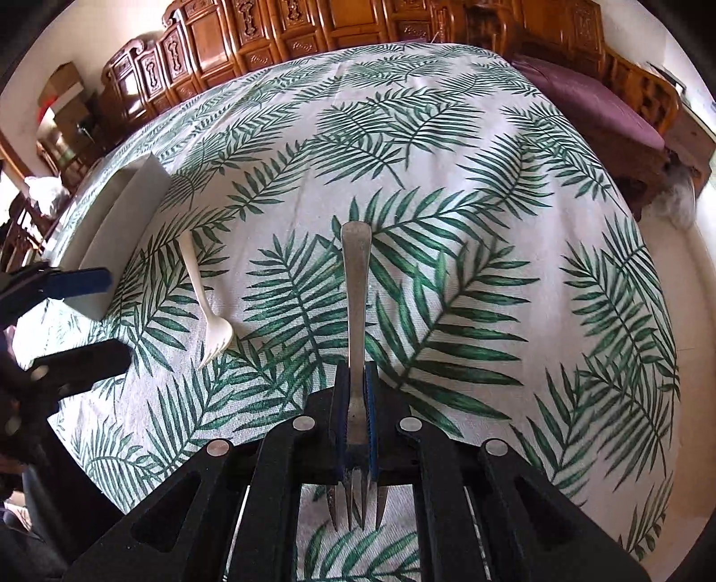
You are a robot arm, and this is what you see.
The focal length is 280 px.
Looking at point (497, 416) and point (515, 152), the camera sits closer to point (497, 416).
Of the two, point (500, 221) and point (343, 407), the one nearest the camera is point (343, 407).
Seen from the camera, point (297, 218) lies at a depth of 189 millimeters.
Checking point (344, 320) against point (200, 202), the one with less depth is point (344, 320).
